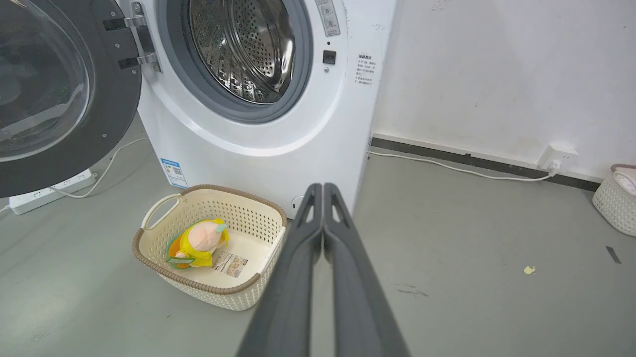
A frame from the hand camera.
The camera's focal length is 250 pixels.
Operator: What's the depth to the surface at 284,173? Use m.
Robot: 0.601
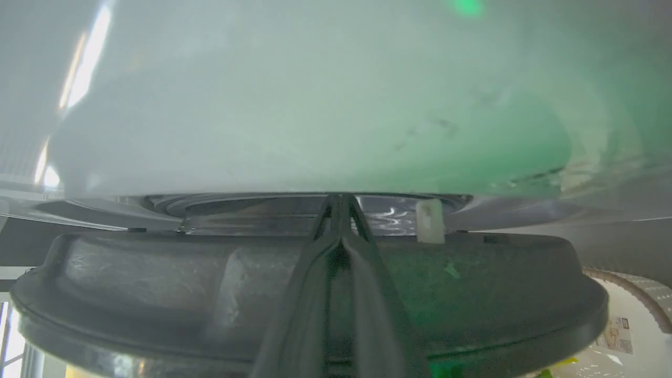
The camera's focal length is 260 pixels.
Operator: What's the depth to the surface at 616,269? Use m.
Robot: 0.268
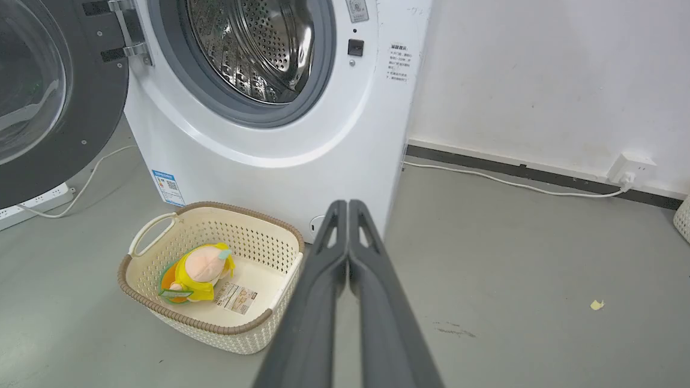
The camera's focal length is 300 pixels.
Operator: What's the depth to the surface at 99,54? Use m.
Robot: 0.470
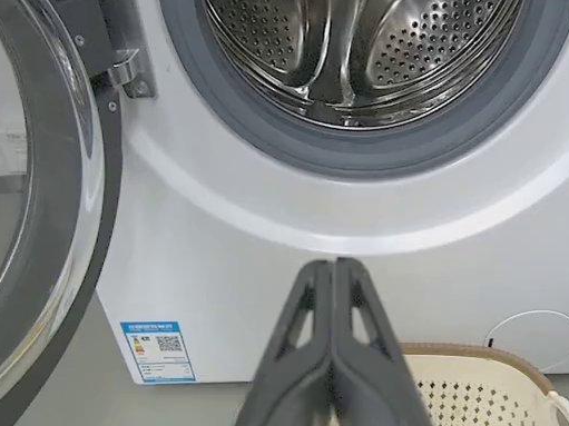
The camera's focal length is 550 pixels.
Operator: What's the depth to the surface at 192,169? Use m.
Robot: 0.540
